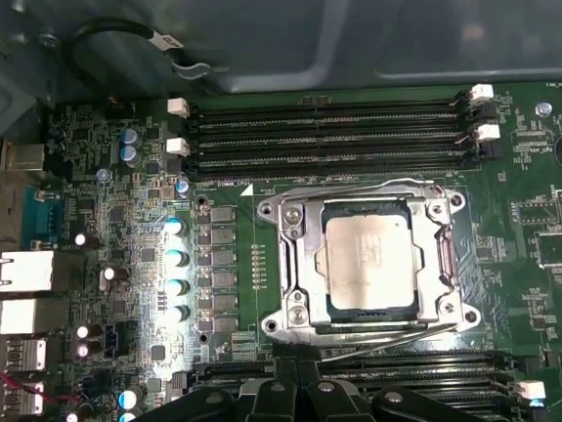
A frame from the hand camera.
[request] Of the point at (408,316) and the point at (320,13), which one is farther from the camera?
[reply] The point at (408,316)
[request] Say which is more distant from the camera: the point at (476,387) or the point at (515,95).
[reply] The point at (515,95)
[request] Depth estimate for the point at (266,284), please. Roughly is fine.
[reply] Approx. 7 inches
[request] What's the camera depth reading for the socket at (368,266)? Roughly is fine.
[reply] Approx. 7 inches
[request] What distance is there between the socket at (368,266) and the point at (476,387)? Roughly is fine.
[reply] Approx. 3 inches
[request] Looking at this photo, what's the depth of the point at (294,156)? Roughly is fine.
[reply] Approx. 8 inches
